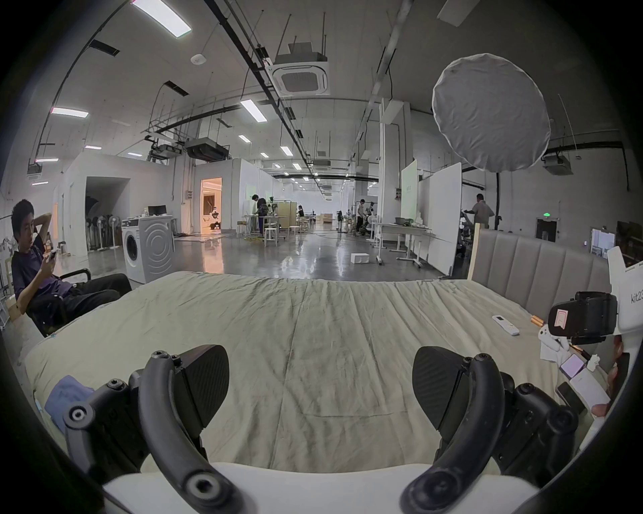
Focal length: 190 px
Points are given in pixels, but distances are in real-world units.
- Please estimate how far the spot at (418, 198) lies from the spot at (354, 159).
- The distance is about 4.48 meters.
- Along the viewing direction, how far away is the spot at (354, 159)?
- I'd estimate 7.25 meters.
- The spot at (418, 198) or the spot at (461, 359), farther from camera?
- Looks like the spot at (418, 198).
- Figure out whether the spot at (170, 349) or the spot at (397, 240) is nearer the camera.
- The spot at (170, 349).
